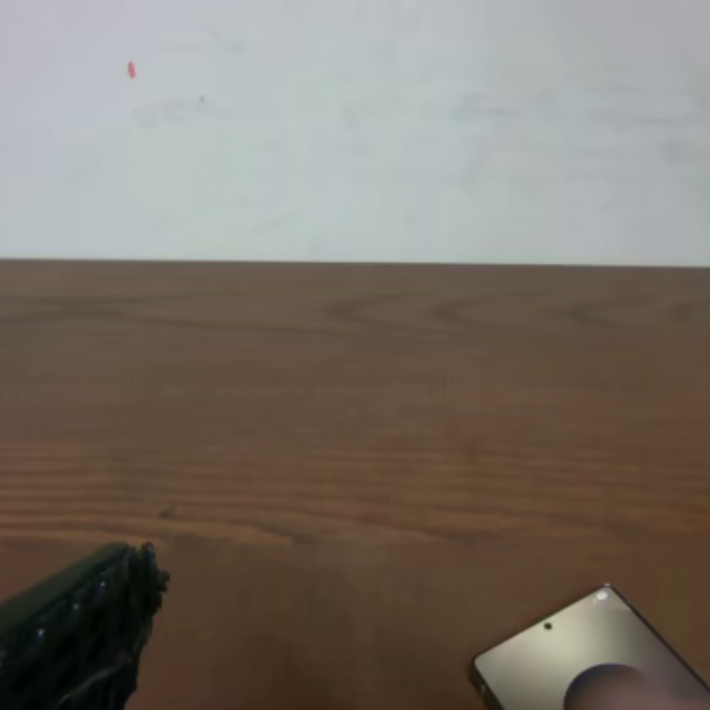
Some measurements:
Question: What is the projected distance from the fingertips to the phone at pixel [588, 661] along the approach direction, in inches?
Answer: 4.1

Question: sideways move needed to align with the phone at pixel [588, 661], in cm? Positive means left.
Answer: -5.9

